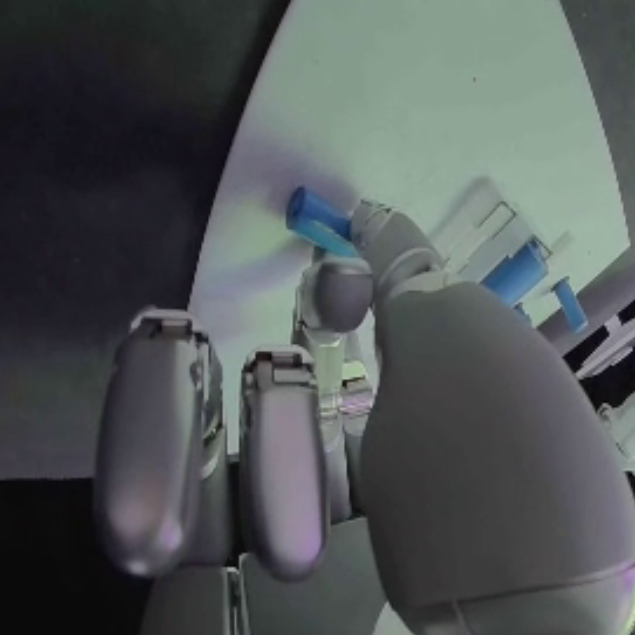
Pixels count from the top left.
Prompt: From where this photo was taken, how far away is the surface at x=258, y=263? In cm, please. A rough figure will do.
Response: Somewhere near 14 cm.

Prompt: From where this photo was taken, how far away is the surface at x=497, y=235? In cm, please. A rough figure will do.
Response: Somewhere near 15 cm.

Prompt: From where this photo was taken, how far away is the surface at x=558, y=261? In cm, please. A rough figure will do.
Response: Somewhere near 20 cm.

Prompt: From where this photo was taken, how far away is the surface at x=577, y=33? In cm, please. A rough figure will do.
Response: Somewhere near 8 cm.

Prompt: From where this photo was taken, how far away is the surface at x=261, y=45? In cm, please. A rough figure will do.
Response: Somewhere near 8 cm.

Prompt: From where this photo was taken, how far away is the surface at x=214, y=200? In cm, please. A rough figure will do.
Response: Somewhere near 12 cm.

